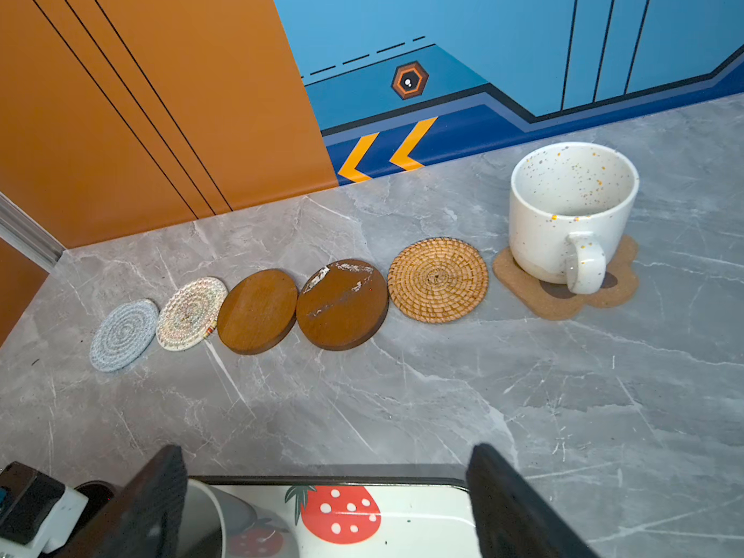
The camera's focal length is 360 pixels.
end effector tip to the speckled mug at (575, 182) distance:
35.9 cm.
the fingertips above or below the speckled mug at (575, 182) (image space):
Below.
